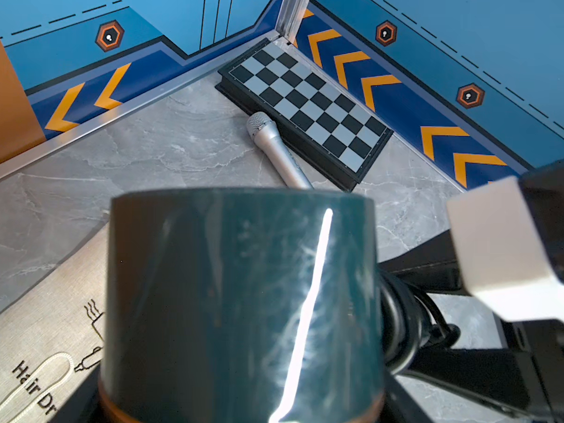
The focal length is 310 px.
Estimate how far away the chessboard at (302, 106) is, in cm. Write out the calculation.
Physical span ≈ 31.3 cm
Opposite edges: (240, 56), (372, 163)
Apparent span = √((372 - 240)² + (163 - 56)²) = 170 px
Depth = focal length · physical span / apparent span = 310 · 31.3 / 170 = 57.1 cm
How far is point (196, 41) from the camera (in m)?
0.612
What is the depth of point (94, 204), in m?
0.446
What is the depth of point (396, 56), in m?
0.652
